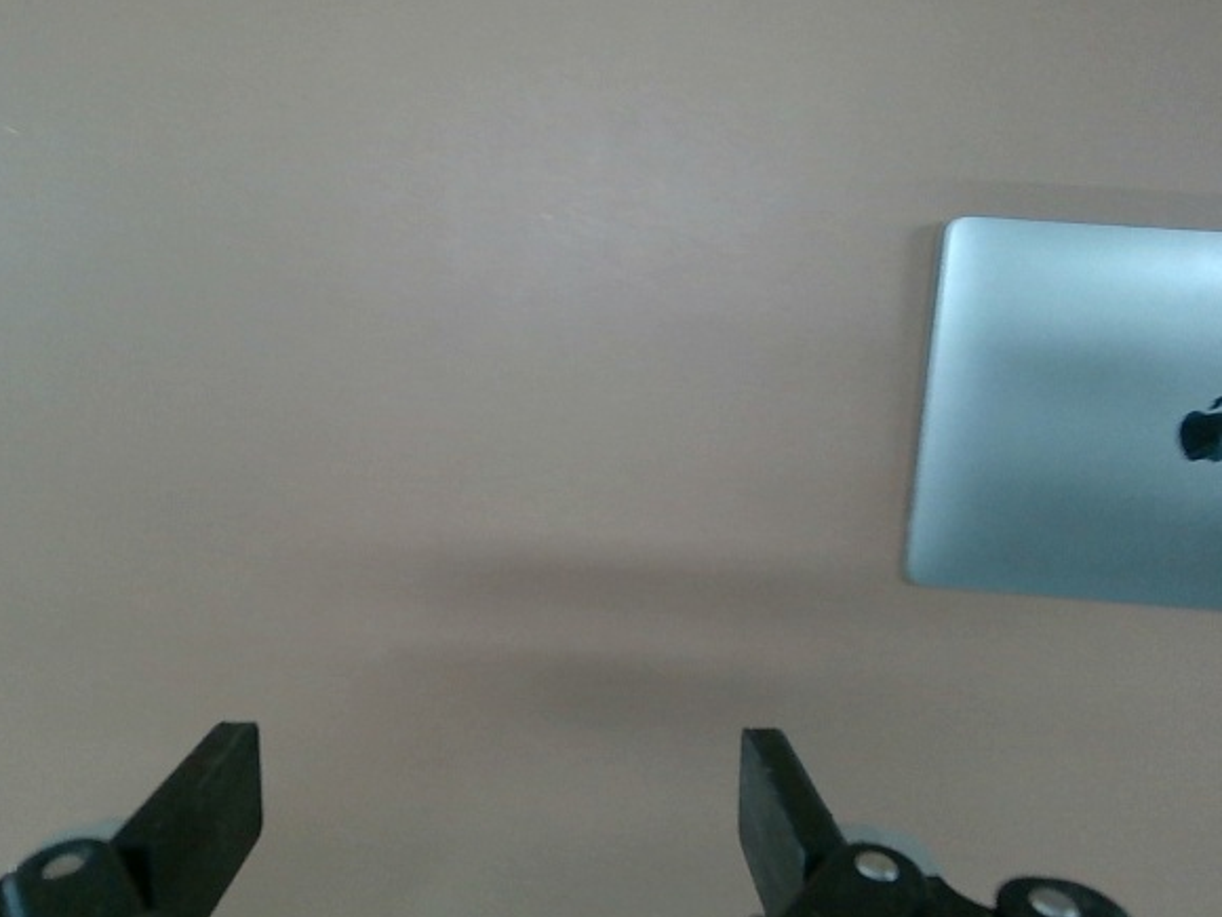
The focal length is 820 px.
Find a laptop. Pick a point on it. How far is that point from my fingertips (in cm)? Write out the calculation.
Where the fingertips would meet: at (503, 744), depth ≈ 16.4 cm
Laptop: at (1069, 445), depth ≈ 45.9 cm
Ahead = object depth − fingertip depth = 45.9 − 16.4 = 29.5 cm
Right of the fingertips ≈ 30.2 cm
Down from the fingertips ≈ -5.6 cm
Straight-line distance = √(ahead² + right² + down²) = √(29.5² + 30.2² + (-5.6)²) = 42.6 cm
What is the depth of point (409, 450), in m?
0.49
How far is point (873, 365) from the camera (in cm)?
46.7
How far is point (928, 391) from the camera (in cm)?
46.3
